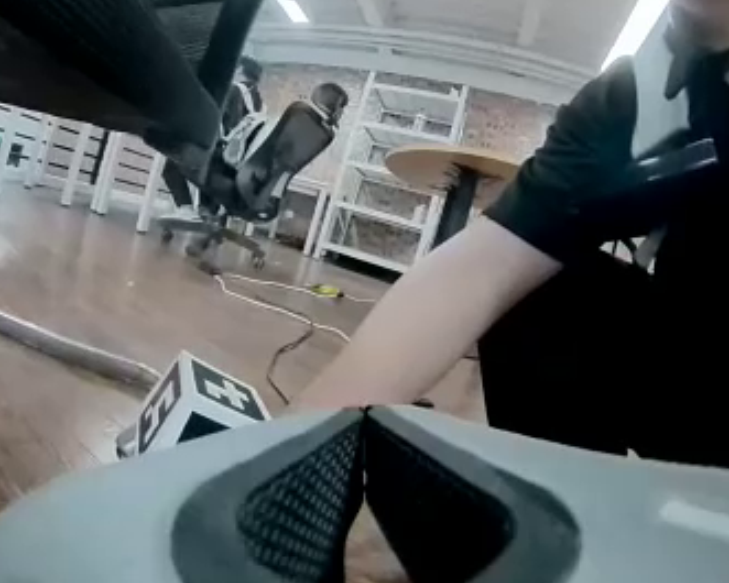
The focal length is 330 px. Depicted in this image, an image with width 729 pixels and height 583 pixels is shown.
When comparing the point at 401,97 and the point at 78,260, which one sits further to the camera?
the point at 401,97

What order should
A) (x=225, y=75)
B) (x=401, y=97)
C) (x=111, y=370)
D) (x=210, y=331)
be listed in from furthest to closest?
(x=401, y=97) > (x=210, y=331) > (x=111, y=370) > (x=225, y=75)

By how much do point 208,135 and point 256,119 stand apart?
5.409 feet

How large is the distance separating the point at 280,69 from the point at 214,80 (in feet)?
15.226

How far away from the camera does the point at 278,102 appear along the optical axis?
385.6 cm

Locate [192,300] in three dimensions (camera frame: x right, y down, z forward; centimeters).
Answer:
(-55.6, 3.8, 100.8)

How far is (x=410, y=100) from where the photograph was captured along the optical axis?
3.029 m

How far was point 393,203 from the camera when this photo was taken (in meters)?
3.567

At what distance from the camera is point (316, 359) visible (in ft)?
2.906

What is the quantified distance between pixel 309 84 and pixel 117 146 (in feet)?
9.097

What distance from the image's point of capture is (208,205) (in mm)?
1914

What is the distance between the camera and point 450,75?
10.661ft

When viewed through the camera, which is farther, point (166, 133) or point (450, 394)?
point (450, 394)

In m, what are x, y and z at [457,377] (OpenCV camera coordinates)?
(0.304, 0.289, 1.074)

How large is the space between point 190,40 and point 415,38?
3.699 meters

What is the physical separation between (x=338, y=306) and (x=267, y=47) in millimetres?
4412

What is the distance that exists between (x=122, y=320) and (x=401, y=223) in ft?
8.782

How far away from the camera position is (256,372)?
2.310 feet

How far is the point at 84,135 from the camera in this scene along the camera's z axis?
1.611m

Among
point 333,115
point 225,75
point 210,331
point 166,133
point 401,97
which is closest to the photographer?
point 166,133

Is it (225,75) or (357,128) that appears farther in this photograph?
(357,128)

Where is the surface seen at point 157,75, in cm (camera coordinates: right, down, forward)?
(-13.8, -13.9, 16.9)

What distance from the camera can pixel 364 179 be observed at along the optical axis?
3.570m
